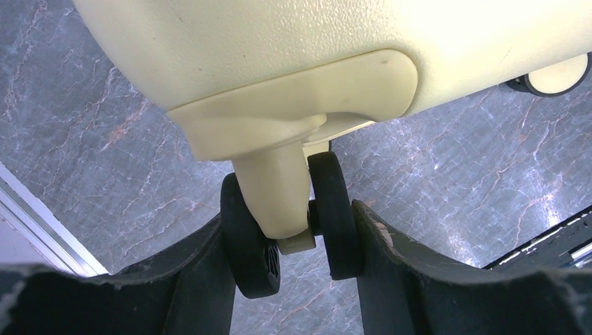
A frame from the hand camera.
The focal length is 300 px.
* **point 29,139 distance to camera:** 28.4 centimetres
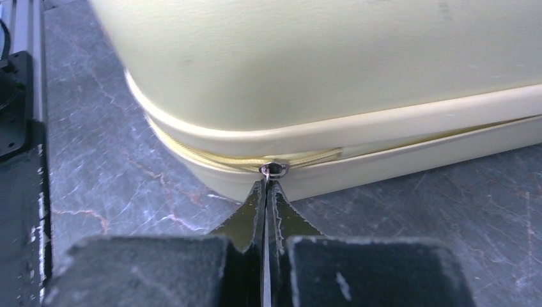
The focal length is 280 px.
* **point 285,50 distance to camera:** 9.8 centimetres
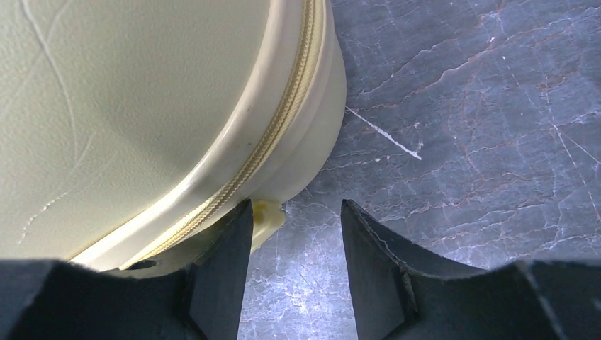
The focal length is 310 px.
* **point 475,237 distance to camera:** 18.5 centimetres
